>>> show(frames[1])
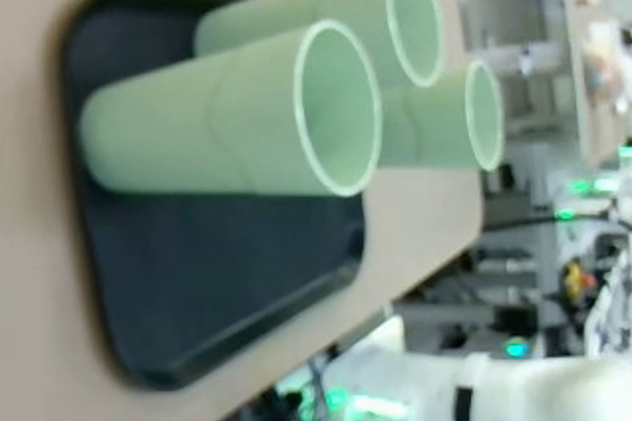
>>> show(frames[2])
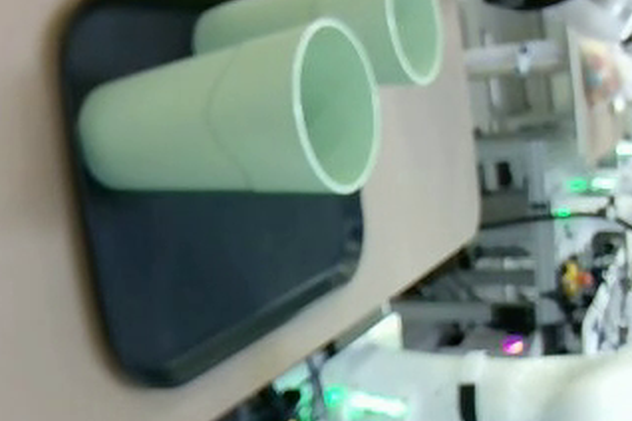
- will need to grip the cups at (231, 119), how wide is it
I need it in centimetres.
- 7.5 cm
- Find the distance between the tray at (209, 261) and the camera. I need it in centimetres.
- 51.5 cm
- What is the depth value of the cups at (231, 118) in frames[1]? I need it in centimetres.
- 34.0 cm
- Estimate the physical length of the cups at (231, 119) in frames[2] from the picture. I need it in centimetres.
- 17.3 cm
